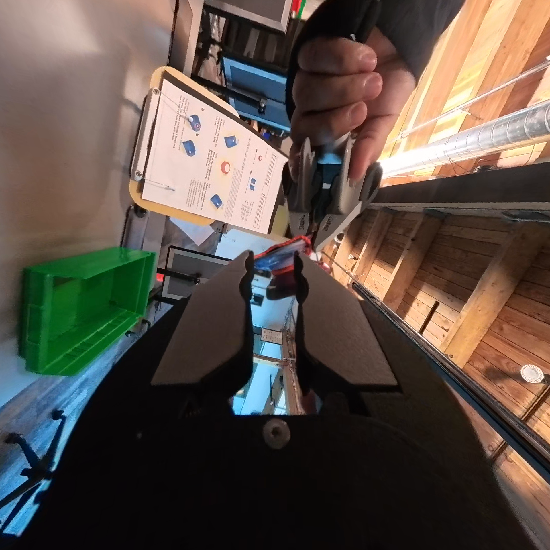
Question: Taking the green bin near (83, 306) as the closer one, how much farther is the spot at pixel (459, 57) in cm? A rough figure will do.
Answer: Roughly 302 cm.

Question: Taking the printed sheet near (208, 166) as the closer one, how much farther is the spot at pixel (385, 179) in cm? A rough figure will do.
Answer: Roughly 311 cm.

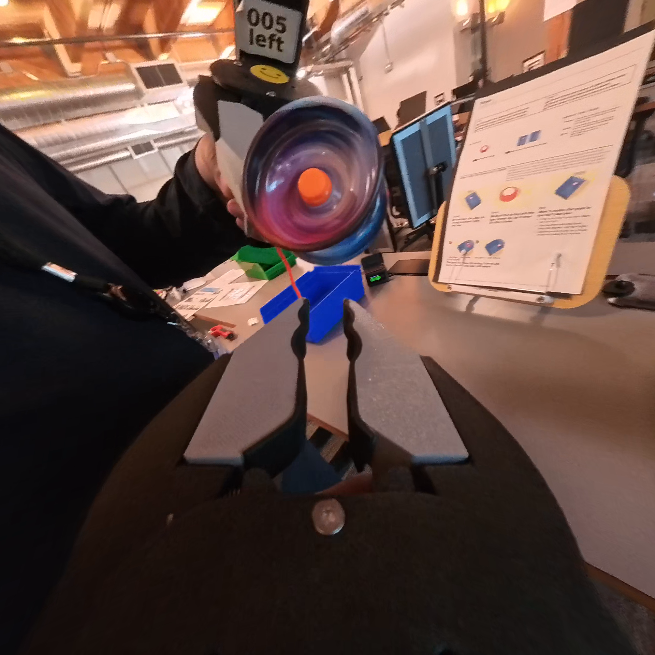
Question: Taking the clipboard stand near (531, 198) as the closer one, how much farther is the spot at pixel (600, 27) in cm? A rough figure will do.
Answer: Roughly 128 cm.

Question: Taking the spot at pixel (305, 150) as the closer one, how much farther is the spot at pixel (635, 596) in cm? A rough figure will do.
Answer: Roughly 16 cm.

